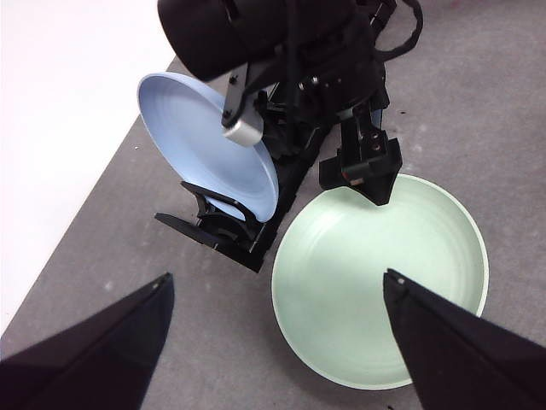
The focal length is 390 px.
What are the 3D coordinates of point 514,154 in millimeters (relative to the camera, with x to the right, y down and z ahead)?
(213, -47, 353)

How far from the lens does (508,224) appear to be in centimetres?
33.1

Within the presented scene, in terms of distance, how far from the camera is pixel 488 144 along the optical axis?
36.9 centimetres

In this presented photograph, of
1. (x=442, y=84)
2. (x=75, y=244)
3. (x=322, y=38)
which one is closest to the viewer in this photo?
(x=322, y=38)

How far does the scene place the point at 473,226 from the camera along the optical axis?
321 millimetres

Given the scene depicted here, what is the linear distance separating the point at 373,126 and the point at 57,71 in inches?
21.81

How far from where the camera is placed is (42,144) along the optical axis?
63.0cm

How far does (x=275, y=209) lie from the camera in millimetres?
414

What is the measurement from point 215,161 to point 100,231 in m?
0.287

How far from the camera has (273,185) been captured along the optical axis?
0.387 metres

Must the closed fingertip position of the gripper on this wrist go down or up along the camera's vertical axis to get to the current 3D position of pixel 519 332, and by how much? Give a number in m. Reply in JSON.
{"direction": "down", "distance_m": 0.069}

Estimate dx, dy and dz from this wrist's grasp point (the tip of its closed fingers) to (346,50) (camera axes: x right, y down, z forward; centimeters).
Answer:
(4.2, -12.4, 11.2)

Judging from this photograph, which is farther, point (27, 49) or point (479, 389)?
point (27, 49)

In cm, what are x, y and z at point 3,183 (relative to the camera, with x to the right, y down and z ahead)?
(-42.7, -3.5, 60.3)

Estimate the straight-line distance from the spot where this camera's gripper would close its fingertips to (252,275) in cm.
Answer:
32.0

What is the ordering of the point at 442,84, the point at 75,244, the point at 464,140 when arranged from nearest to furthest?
the point at 464,140, the point at 442,84, the point at 75,244

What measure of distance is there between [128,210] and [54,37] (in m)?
0.292

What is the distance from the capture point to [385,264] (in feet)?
1.206

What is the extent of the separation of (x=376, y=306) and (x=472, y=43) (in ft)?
0.999

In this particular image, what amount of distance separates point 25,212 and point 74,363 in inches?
26.48

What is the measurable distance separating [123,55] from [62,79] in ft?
0.377

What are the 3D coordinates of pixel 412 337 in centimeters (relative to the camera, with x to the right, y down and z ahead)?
(3.7, 3.7, 11.0)

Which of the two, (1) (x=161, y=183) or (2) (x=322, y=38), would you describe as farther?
(1) (x=161, y=183)

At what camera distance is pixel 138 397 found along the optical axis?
105 millimetres

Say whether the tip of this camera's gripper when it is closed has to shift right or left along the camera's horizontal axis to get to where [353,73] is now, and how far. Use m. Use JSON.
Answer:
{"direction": "right", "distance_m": 0.048}

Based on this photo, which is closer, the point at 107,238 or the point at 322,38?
the point at 322,38

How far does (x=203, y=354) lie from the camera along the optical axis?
0.432m
